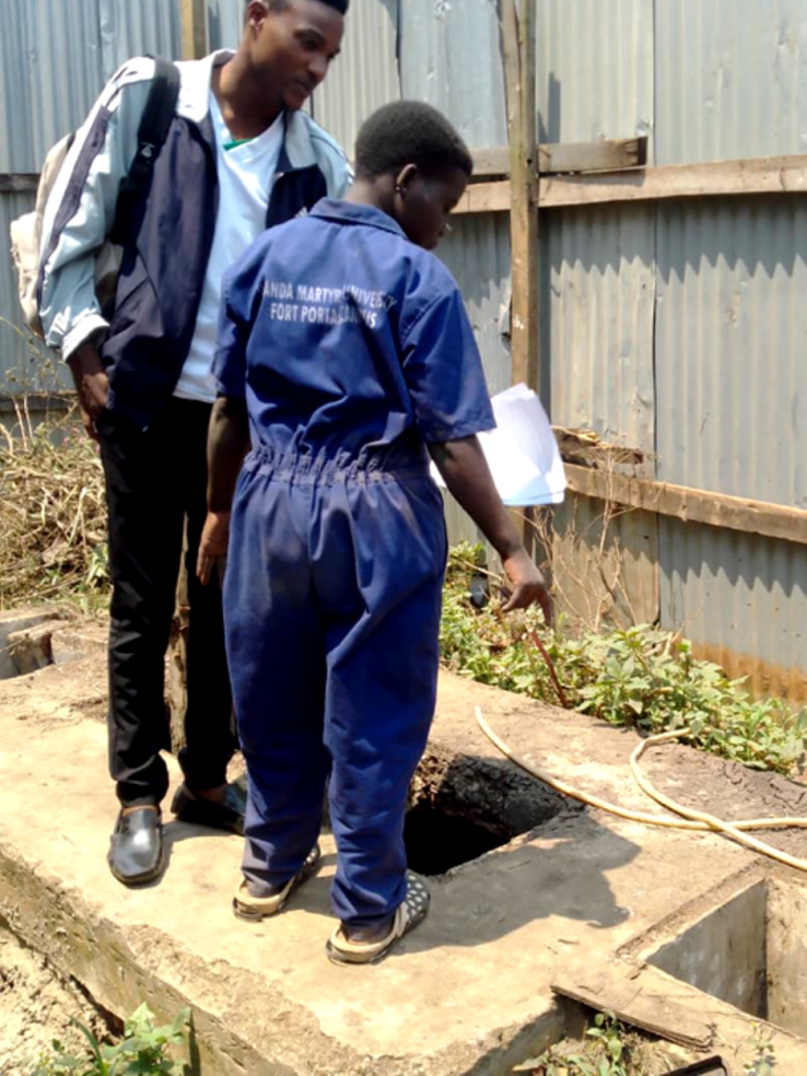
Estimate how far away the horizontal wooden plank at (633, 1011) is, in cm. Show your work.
Opposite edges: (558, 973), (713, 1039)
Actual span ≈ 34.5 cm
Span in pixels = √((713 - 558)² + (1039 - 973)²) = 168 px
Focal length ≈ 1260 px
Distance from the camera = focal length × actual span / span in pixels = 1260 × 34.5 / 168 = 258.8 cm
